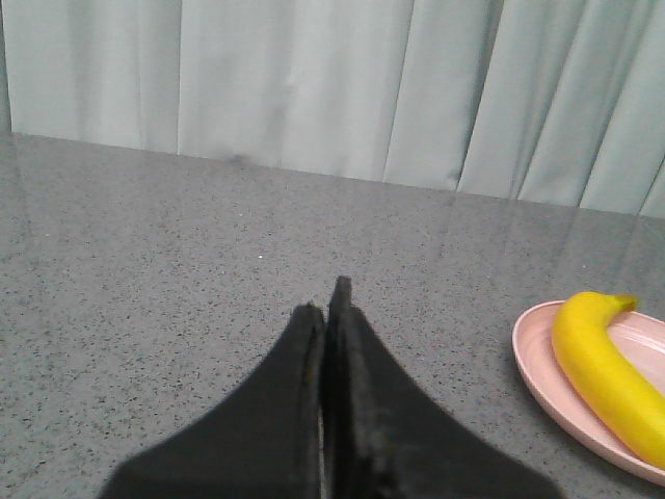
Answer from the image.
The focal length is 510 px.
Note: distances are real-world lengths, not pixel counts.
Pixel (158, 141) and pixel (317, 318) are 730 millimetres apart.
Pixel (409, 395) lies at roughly 81 millimetres from the camera.
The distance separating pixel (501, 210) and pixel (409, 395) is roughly 704 millimetres.
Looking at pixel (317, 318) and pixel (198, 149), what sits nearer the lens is pixel (317, 318).
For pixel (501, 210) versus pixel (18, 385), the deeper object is pixel (501, 210).
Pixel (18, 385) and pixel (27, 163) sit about 438 millimetres from each other.
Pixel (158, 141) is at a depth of 783 millimetres.
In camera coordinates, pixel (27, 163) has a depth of 688 millimetres.
